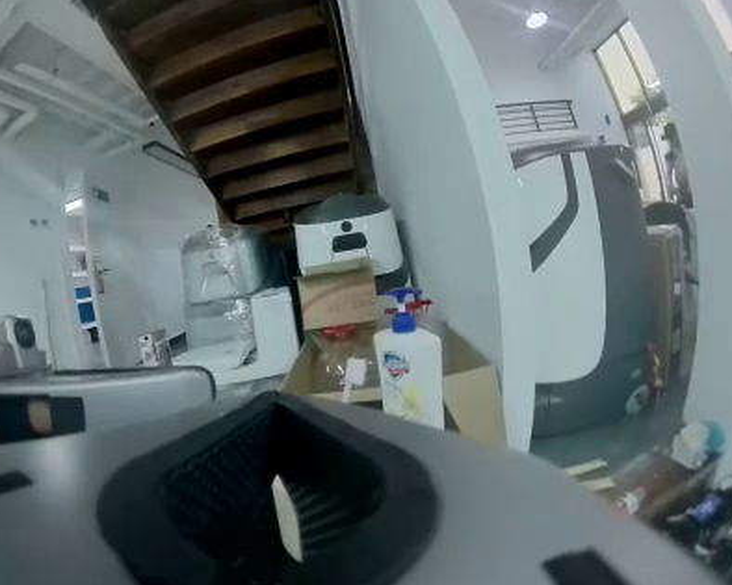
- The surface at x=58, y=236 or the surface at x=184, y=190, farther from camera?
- the surface at x=184, y=190
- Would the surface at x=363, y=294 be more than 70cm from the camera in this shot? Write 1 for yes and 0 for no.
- 1
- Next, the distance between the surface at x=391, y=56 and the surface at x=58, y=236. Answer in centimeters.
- 275.2cm
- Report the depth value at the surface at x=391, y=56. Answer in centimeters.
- 93.8cm
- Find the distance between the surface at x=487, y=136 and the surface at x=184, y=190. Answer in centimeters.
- 382.6cm
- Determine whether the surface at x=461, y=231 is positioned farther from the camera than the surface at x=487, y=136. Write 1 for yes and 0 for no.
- 1
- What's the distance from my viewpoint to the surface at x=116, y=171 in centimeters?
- 197.9cm
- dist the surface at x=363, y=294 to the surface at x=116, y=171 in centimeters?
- 293.1cm
